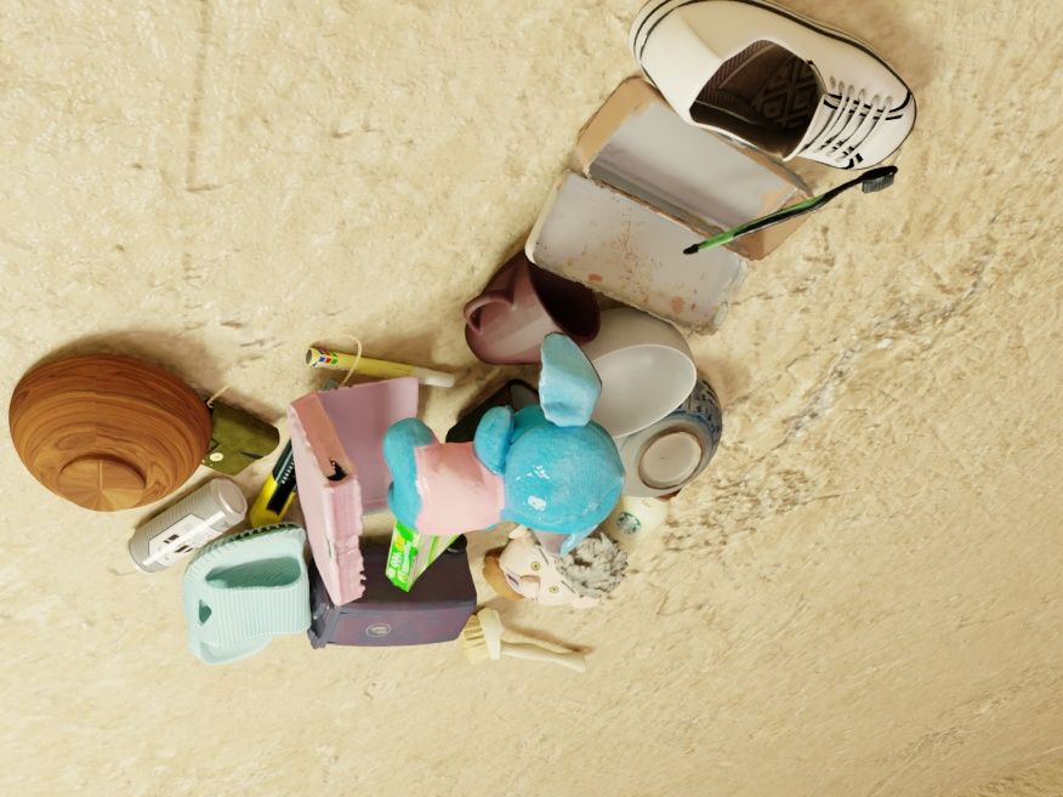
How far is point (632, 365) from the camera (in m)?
0.920
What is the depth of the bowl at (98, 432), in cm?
83.1
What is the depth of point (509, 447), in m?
0.821
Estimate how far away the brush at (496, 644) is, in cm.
136.4
